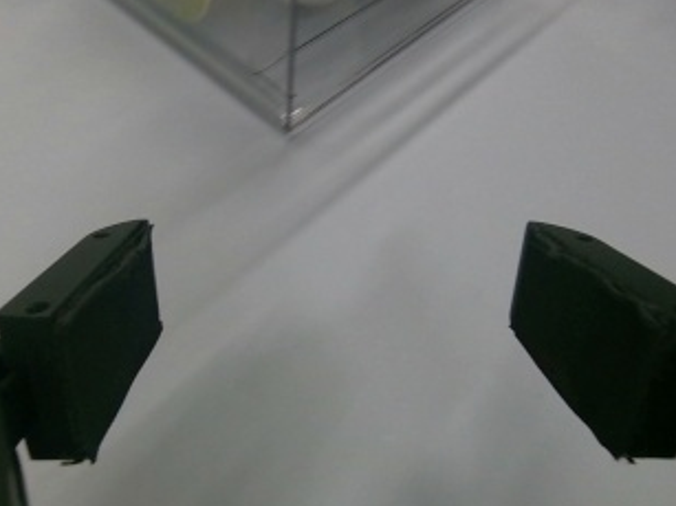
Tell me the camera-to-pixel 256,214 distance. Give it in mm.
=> 156
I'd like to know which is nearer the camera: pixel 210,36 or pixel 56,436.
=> pixel 56,436
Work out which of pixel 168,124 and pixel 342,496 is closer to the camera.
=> pixel 342,496
